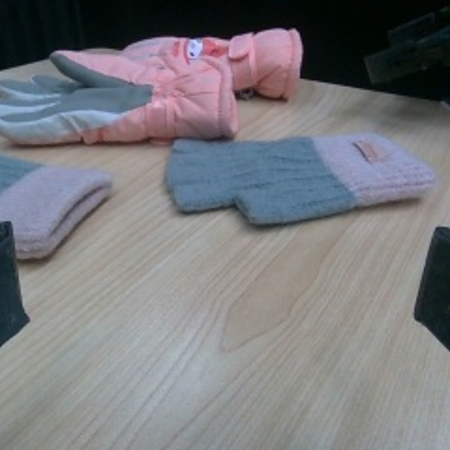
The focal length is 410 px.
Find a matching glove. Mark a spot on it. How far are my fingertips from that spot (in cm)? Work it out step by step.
Where the fingertips would meet: at (214, 252), depth ≈ 11.4 cm
Matching glove: at (295, 179), depth ≈ 25.5 cm
Ahead = object depth - fingertip depth = 25.5 - 11.4 = 14.1 cm
Right of the fingertips ≈ 6.3 cm
Down from the fingertips ≈ -3.7 cm
Distance = sqrt(ahead^2 + right^2 + down^2) = sqrt(14.1^2 + 6.3^2 + (-3.7)^2) = 15.9 cm
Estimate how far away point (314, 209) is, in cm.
23.0
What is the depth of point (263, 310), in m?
0.177
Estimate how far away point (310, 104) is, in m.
0.399
